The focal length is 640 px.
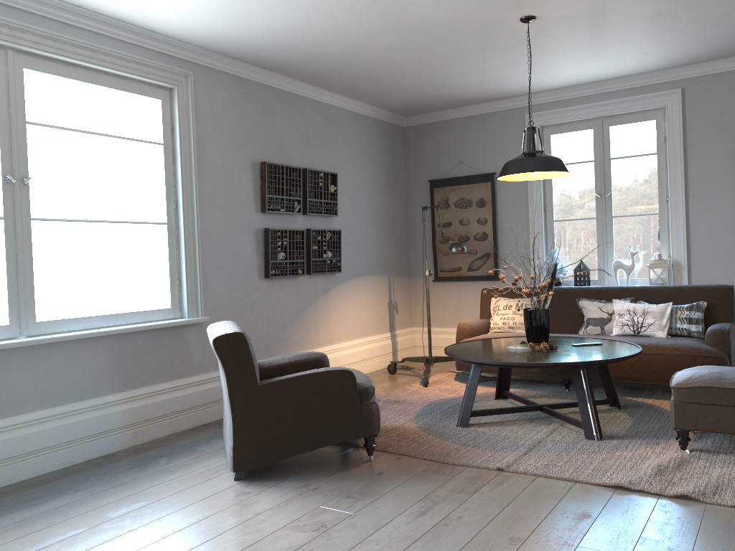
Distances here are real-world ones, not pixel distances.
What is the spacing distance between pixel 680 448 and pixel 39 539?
10.6ft

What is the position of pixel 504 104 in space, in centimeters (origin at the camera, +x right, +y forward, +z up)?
(142, 659, 173)

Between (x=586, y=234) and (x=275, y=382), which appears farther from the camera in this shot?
(x=586, y=234)

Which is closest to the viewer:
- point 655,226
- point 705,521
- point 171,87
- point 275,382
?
point 705,521

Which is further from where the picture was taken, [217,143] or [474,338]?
[474,338]

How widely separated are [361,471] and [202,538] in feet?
3.30

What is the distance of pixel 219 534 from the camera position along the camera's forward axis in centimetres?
270

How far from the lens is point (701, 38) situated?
16.1ft

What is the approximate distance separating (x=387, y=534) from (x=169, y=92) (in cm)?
340

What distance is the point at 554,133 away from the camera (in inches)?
252

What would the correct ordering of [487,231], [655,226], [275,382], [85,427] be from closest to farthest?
[275,382]
[85,427]
[655,226]
[487,231]

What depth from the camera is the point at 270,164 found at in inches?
207

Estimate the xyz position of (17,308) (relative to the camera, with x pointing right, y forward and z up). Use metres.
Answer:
(-1.98, 3.60, -0.21)

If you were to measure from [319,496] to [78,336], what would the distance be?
1788 mm

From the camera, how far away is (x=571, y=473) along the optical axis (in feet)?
10.6

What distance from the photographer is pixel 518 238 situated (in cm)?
659

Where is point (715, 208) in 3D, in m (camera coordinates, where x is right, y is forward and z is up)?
(3.06, 5.61, 0.55)

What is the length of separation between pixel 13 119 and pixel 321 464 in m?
2.61

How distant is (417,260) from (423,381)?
194cm

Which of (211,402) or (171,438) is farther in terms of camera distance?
(211,402)

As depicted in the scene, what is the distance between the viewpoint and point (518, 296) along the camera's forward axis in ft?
19.6

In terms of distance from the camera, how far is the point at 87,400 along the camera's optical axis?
3.90 m

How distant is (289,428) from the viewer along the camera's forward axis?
11.1ft
